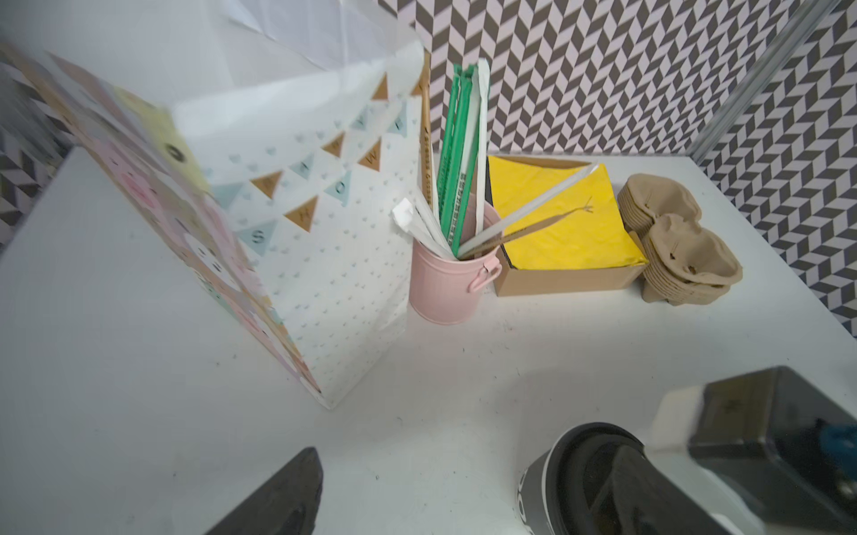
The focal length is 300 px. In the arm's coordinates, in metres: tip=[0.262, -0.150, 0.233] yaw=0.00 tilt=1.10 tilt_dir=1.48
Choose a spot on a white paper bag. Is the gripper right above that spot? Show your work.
White paper bag: pixel (301, 208)
Spot straight below the gripper: (417, 507)
Error right in the picture ≈ -0.072 m
Error up in the picture ≈ 0.093 m
Picture right, in the arm's axes = (cos(yaw), sin(yaw)) = (cos(0.00), sin(0.00)) = (1.000, 0.000)
Picture up, in the arm's axes = (-sin(yaw), cos(yaw)) = (0.000, 1.000)
Move = error right × picture right + error up × picture up = -0.072 × (1.000, 0.000) + 0.093 × (0.000, 1.000) = (-0.072, 0.093) m
Goal = tip + move = (0.262, -0.150) + (-0.072, 0.093) = (0.190, -0.057) m
Distance to move = √((-0.072)² + 0.093²) = 0.118 m
Lined up (within 0.02 m)? 0.118 ≥ 0.02, so no
